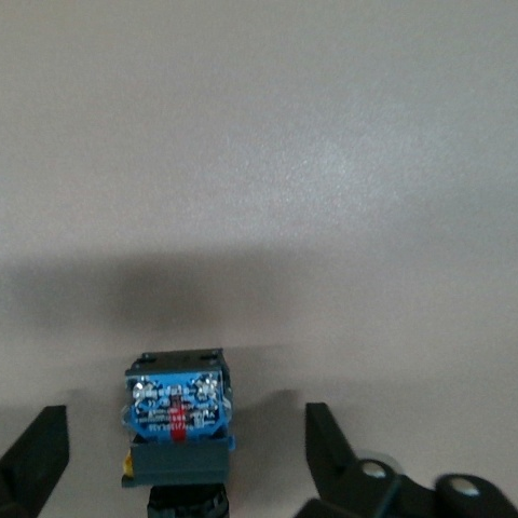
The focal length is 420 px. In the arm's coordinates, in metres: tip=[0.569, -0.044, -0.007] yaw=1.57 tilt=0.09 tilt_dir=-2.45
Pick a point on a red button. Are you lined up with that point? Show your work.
Red button: pixel (178, 425)
Going straight down, the gripper lands at: (186, 412)
Error right in the image ≈ 0.000 m
Error up in the image ≈ 0.006 m (measured in the arm's xy plane; from this camera angle, the point appears below the landing spot)
Image right, in the arm's axes = (cos(yaw), sin(yaw)) = (cos(1.57), sin(1.57)) = (0.001, 1.000)
Image up, in the arm's axes = (-sin(yaw), cos(yaw)) = (-1.000, 0.001)
Move = error right × image right + error up × image up = 0.000 × (0.001, 1.000) + 0.006 × (-1.000, 0.001) = (-0.006, 0.000) m
Goal = tip + move = (0.569, -0.044) + (-0.006, 0.000) = (0.563, -0.044) m
Length of the move = √((-0.006)² + 0.000²) = 0.006 m
Lined up (within 0.02 m)? 0.006 < 0.02, so yes
